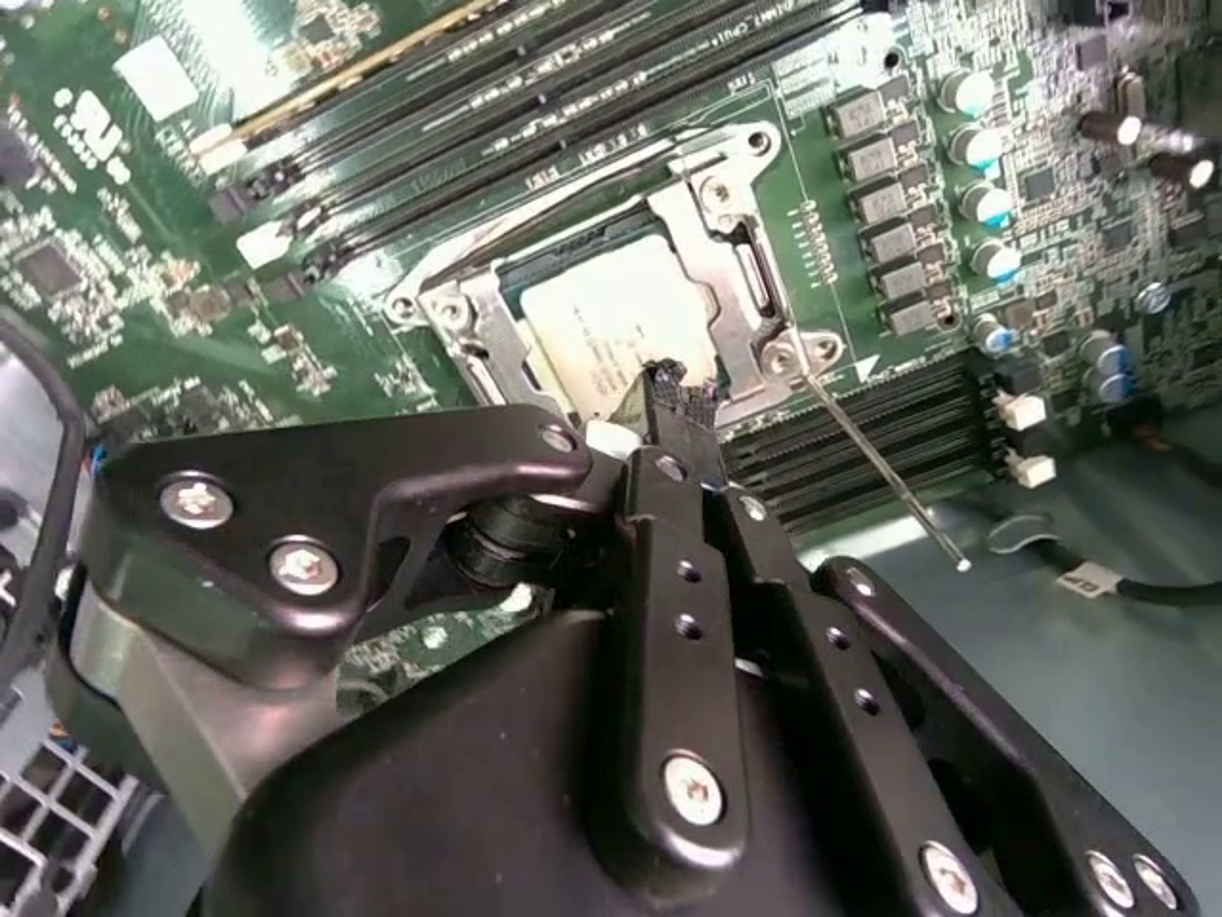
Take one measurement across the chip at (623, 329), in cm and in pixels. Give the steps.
True span ≈ 4.1 cm
Opposite edges: (548, 361), (703, 296)
Apparent span = √((703 - 548)² + (361 - 296)²) = 168 px
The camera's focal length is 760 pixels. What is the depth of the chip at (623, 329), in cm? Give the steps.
Depth = focal length × true span / apparent span = 760 × 4.1 / 168 = 18.5 cm
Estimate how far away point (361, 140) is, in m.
0.167
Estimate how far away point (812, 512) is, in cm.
22.4
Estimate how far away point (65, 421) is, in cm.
18.8
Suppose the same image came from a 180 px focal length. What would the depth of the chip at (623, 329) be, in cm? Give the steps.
Depth = focal length × true span / apparent span = 180 × 4.1 / 168 = 4.4 cm
